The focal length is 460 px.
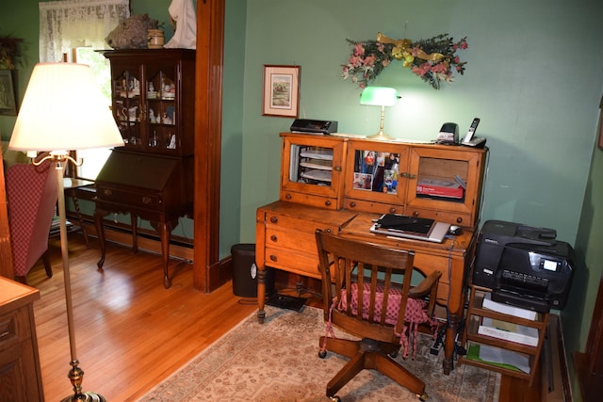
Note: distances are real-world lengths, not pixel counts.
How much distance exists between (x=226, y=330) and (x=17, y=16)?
4.23 m

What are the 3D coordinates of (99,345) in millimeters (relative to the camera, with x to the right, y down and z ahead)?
(-1217, 873, 2748)

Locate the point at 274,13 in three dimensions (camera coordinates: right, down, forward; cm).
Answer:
(-20, -138, 337)

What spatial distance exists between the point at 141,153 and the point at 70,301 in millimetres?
1973

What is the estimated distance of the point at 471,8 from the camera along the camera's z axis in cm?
280

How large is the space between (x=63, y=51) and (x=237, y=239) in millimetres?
2650

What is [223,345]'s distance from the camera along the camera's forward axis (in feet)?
9.16

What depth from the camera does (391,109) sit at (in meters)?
3.13

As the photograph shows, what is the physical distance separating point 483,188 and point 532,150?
37cm

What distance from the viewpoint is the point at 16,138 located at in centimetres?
172

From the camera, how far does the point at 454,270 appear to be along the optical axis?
2.37m

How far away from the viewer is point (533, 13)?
2680 millimetres

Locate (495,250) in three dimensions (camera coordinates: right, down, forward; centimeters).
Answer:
(104, 27, 245)

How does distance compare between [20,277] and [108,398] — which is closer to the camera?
[108,398]

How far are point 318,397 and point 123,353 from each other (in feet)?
3.90

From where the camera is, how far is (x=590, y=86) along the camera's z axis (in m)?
2.63

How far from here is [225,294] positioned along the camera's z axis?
3490mm

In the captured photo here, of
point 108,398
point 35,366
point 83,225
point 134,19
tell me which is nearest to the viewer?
point 35,366

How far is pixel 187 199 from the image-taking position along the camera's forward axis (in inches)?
147

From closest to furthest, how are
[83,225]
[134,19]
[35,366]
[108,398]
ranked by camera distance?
[35,366] < [108,398] < [134,19] < [83,225]

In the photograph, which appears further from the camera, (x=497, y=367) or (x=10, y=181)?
(x=10, y=181)

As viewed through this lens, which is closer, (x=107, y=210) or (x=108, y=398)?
(x=108, y=398)

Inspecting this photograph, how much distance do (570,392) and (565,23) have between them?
1994 millimetres
